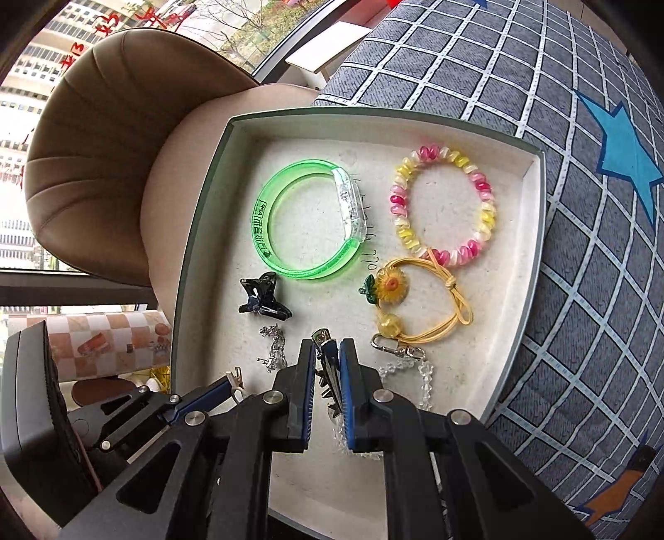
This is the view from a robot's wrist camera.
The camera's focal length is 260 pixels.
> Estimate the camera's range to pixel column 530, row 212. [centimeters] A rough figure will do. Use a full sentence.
Pixel column 530, row 212 has a depth from the camera of 10 centimeters.
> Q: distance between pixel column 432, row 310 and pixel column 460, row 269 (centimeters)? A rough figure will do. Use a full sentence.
In the real scene, pixel column 432, row 310 and pixel column 460, row 269 are separated by 3 centimeters, point to point.
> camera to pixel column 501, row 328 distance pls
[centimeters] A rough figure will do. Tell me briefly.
The depth of pixel column 501, row 328 is 12 centimeters.
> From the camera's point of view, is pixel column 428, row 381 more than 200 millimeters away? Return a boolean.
False
